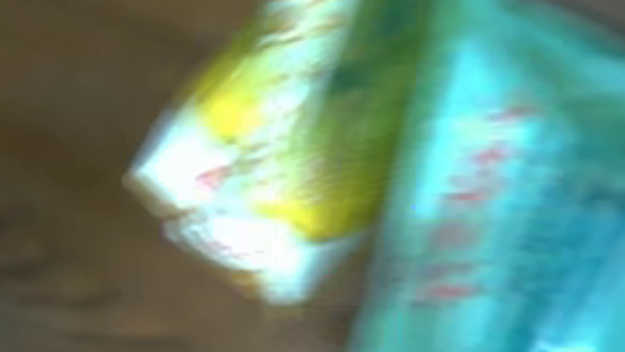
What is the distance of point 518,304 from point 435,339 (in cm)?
2.4

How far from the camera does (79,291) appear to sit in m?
0.25

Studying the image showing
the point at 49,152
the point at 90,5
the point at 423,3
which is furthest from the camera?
the point at 49,152

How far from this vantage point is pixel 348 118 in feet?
0.57

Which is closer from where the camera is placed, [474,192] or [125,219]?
[474,192]

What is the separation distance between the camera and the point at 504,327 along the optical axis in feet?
0.57

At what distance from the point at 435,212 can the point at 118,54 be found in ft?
0.36

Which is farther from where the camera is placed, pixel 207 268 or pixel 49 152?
pixel 49 152

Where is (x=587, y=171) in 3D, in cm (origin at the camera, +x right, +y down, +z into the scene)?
(5.7, -0.1, 15.9)

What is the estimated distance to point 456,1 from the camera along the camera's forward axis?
6.58 inches

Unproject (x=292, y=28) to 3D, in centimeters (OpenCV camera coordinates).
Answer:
(-0.4, -3.1, 15.8)

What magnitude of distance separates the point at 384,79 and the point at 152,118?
0.08 meters

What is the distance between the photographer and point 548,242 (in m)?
0.17

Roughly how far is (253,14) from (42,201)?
10.9cm

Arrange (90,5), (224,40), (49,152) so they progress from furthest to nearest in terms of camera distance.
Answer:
(49,152) > (90,5) > (224,40)

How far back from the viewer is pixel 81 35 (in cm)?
23.1

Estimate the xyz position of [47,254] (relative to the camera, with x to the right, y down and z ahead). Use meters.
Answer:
(-0.094, 0.028, 0.257)

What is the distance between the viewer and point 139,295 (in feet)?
0.78

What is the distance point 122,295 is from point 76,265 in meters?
0.02

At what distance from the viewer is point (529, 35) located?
163 millimetres

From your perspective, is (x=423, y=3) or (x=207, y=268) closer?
(x=423, y=3)

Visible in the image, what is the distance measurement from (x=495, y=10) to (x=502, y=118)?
2.4 centimetres

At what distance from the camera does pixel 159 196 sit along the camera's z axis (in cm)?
22.6
